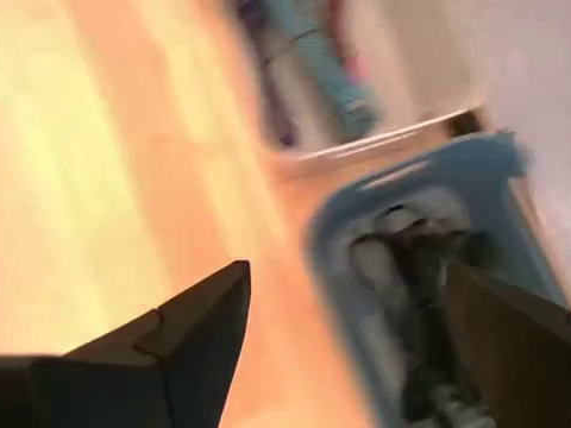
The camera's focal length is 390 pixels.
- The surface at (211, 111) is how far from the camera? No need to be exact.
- Around 304 millimetres.
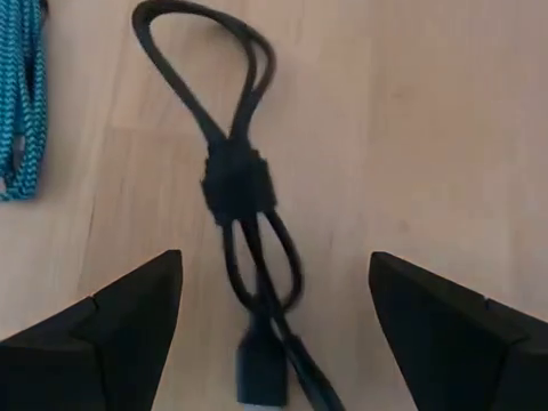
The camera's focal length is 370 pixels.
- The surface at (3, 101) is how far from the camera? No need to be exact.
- Around 120 millimetres.
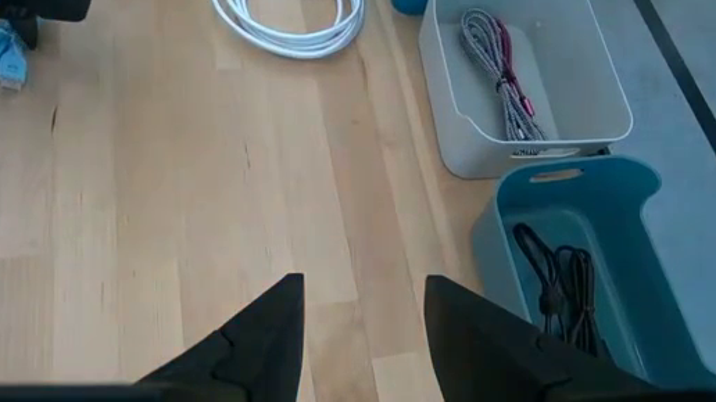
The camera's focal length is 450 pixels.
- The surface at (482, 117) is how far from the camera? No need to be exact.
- Around 451 millimetres.
